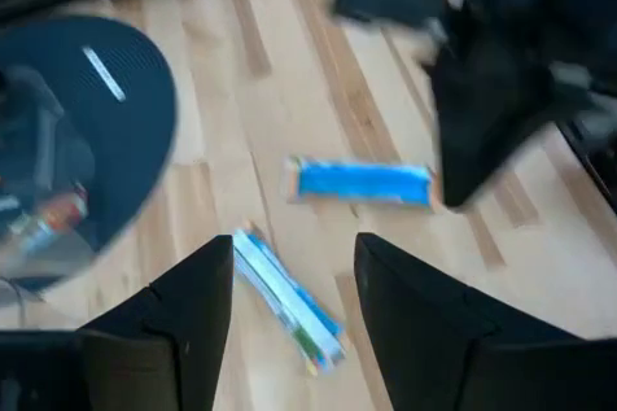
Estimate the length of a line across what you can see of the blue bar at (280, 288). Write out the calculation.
Actual size ≈ 13.6 cm
Edge pixels: (238, 230), (336, 364)
Size in pixels = √((336 − 238)² + (364 − 230)²) = 166 px
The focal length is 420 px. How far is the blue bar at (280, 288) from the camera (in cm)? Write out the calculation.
Depth = focal length × actual size / size in pixels = 420 × 13.6 / 166 = 34.4 cm
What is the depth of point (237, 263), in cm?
35.8
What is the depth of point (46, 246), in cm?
39.8
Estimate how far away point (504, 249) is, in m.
0.34
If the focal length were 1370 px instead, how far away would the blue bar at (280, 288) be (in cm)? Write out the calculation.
Depth = focal length × actual size / size in pixels = 1370 × 13.6 / 166 = 112.2 cm
